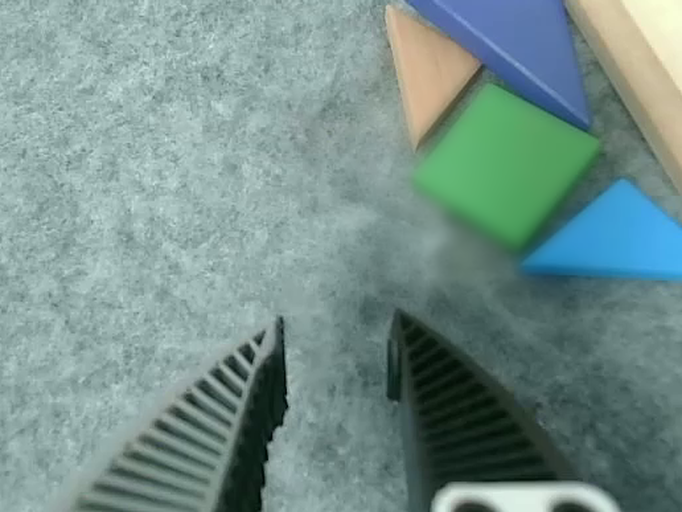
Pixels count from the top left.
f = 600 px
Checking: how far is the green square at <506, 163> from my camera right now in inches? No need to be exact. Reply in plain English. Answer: Looks like 6 inches.
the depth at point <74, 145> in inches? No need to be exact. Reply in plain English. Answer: Its depth is about 7 inches.
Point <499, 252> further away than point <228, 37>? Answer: no
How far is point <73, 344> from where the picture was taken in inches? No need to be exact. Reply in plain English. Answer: Maybe 7 inches.
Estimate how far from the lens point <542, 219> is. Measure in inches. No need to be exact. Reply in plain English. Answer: The camera is 6 inches from point <542, 219>.
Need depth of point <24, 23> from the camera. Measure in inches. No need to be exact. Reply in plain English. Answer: 8 inches or so.
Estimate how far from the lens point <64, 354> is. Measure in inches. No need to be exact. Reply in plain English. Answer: Maybe 7 inches.
